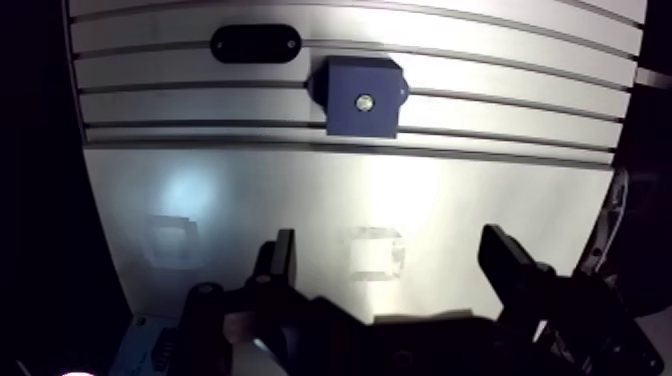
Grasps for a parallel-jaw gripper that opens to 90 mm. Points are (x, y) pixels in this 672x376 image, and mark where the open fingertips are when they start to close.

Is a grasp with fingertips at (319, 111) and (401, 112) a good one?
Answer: Yes

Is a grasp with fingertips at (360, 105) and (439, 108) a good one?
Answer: No

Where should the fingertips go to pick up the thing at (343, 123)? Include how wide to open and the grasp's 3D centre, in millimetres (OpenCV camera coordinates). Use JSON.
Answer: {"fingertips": [[319, 94], [402, 97]], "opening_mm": 90, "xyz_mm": [43, -103, 402]}

